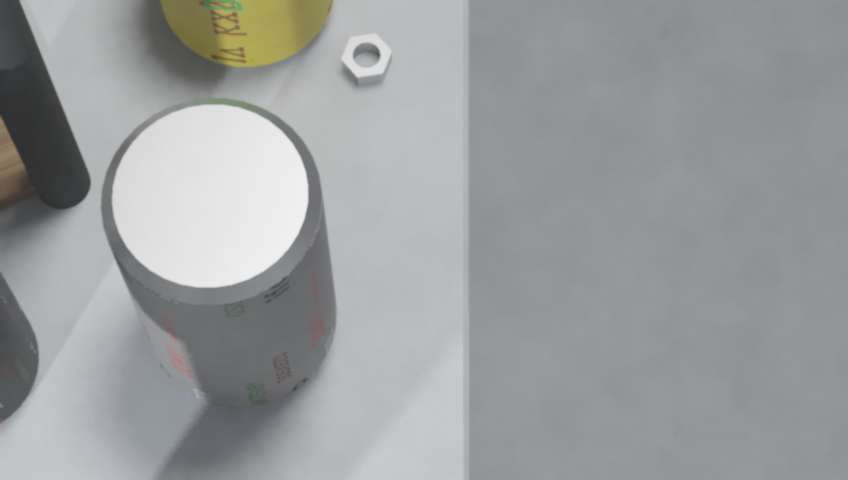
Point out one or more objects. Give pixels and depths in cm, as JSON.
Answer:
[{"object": "nut", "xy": [362, 47], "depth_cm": 78.4}]

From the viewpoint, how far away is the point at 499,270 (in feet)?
5.705

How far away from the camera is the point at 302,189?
0.639 m

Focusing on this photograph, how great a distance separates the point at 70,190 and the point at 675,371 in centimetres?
101.7

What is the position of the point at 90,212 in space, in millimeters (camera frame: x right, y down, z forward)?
(-119, -10, 767)

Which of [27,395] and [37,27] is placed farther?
[37,27]

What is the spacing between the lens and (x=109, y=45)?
78.9cm

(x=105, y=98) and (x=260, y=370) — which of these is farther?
(x=105, y=98)

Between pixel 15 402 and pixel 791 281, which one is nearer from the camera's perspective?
pixel 15 402

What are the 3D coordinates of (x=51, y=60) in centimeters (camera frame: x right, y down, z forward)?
(-13.6, -6.6, 78.7)

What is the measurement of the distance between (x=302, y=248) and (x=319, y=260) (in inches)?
1.06

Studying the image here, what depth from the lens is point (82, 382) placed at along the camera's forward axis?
746 millimetres

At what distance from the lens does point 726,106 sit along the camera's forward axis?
1.787m

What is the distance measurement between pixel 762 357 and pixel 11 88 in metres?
1.128

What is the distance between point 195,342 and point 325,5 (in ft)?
0.525

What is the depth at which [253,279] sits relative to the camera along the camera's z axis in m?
0.630

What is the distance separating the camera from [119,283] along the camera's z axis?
2.487ft

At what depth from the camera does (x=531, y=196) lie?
176.1 centimetres
